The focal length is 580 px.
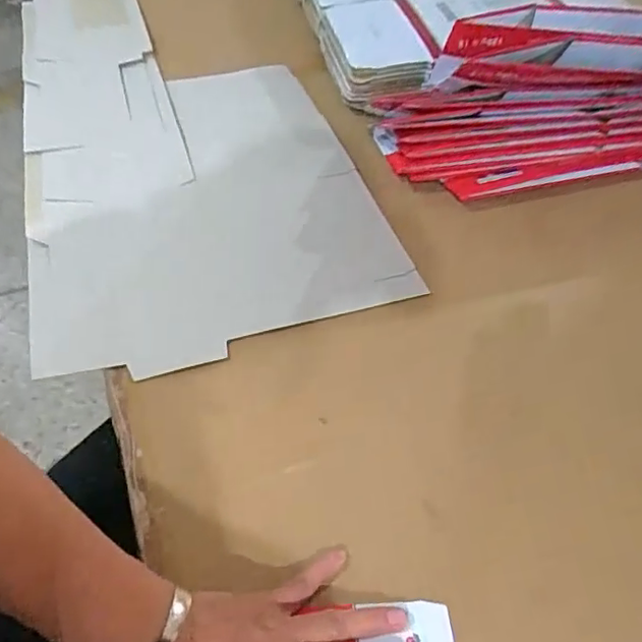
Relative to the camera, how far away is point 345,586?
1.279ft

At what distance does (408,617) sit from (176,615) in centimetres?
15.0

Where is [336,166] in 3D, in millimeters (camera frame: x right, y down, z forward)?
(18, -182, 696)

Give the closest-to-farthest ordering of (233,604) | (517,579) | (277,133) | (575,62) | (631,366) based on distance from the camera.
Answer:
1. (233,604)
2. (517,579)
3. (631,366)
4. (575,62)
5. (277,133)

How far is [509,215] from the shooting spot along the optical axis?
0.650 m

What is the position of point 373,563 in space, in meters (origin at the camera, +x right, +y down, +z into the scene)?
(0.037, 0.170, 0.404)

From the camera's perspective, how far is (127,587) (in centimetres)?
32.1

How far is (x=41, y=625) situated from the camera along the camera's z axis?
0.310 m

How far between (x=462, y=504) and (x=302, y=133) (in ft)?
1.678

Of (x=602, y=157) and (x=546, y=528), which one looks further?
(x=602, y=157)

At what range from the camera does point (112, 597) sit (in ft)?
1.039

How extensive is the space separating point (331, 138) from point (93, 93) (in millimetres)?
346

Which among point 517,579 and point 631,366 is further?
point 631,366

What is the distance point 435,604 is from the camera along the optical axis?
38.4 centimetres

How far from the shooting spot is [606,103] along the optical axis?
25.86 inches

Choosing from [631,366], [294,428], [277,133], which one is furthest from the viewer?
[277,133]

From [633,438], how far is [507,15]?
485 millimetres

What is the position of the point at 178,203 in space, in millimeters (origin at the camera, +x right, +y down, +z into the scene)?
(-163, -134, 673)

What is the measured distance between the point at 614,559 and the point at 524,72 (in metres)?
0.481

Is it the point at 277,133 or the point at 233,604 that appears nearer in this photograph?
the point at 233,604

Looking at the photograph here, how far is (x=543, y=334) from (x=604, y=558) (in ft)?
0.681

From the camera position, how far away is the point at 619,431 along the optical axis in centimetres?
49.8

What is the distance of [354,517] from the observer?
0.428 m
